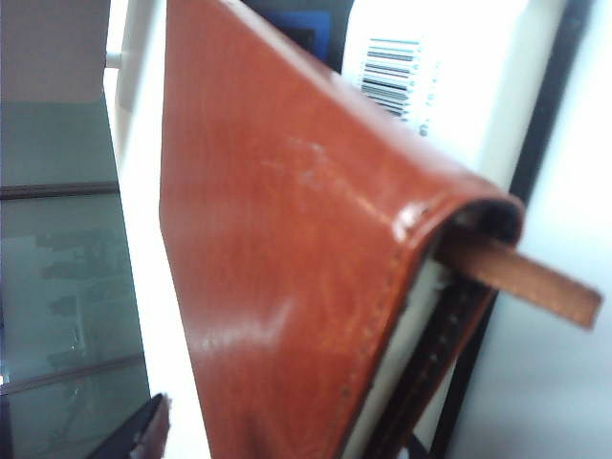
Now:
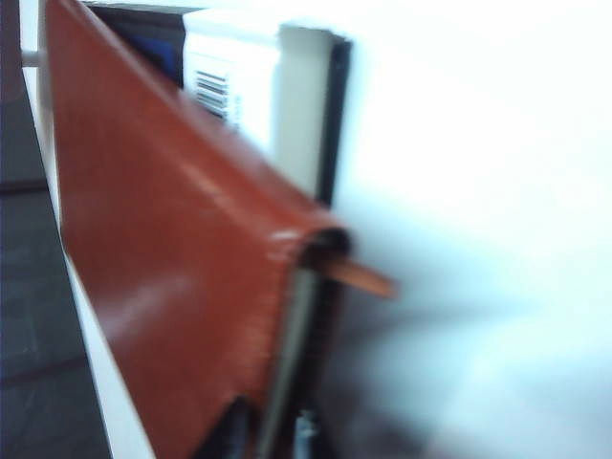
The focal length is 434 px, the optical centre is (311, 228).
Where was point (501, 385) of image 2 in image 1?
out of view
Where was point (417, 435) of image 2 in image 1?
out of view
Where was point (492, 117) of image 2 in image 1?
out of view
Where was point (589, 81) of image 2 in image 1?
out of view
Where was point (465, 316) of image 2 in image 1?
out of view
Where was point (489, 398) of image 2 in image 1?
out of view
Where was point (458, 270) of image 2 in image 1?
out of view
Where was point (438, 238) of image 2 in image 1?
out of view
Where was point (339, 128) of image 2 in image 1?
[554, 104]
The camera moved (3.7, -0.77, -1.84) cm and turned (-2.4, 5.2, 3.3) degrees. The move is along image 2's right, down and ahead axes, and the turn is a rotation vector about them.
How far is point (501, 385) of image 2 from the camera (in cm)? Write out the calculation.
Match in image 1: out of view, so can't triangulate
Estimated depth ~ 9.5 cm
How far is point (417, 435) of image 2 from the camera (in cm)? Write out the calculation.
Match in image 1: out of view, so can't triangulate
Estimated depth ~ 11.9 cm
